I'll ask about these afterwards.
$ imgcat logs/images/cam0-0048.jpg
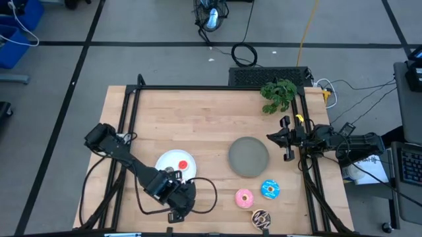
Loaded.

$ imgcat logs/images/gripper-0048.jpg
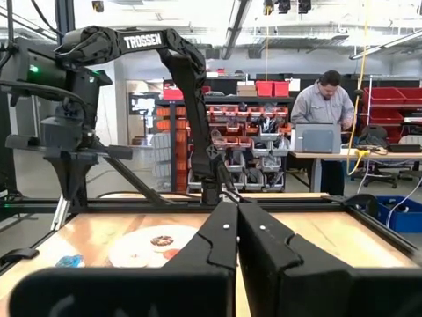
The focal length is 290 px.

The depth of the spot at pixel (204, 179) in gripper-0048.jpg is 76.0 cm.
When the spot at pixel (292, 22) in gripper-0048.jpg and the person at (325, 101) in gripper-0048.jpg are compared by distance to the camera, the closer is the person at (325, 101) in gripper-0048.jpg.
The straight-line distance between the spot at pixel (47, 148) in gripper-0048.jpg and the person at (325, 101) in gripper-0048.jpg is 232.5 cm.
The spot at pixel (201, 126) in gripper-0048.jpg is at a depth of 70.7 cm.
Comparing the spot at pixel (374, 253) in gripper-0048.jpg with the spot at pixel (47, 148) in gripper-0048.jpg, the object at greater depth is the spot at pixel (374, 253) in gripper-0048.jpg.
